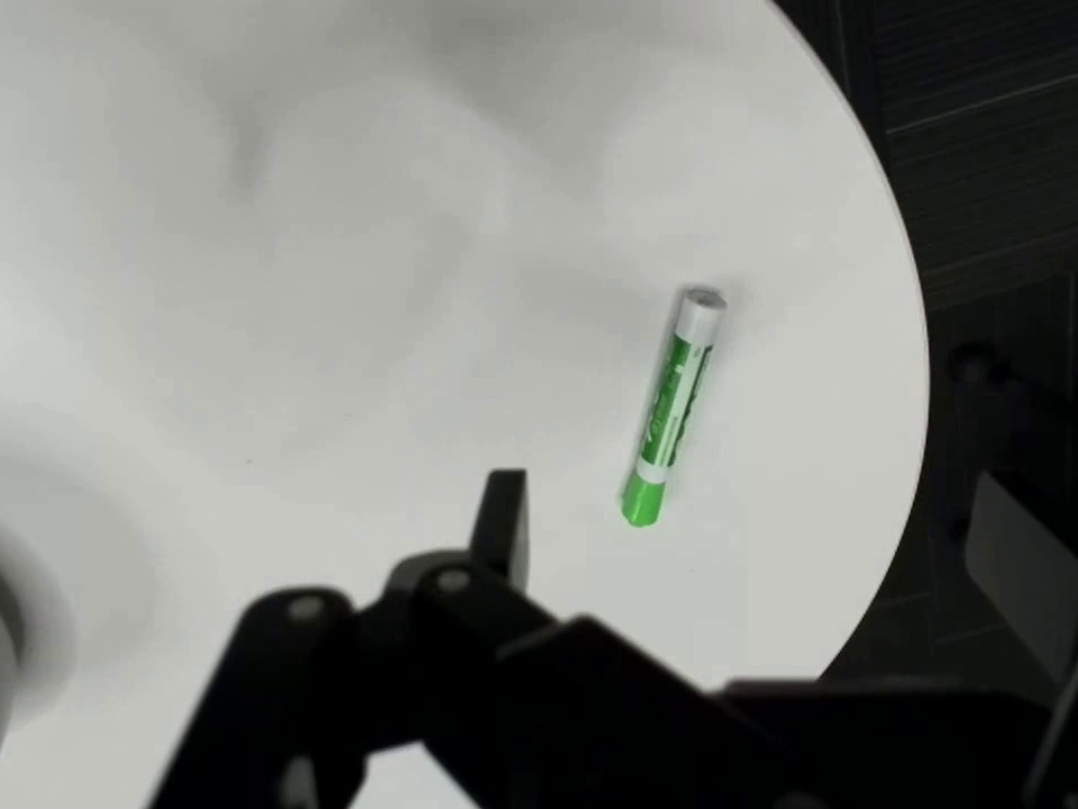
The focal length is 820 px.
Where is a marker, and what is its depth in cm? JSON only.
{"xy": [703, 305], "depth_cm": 34.8}
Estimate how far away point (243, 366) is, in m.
0.35
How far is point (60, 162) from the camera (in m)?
0.31
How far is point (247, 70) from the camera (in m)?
0.30
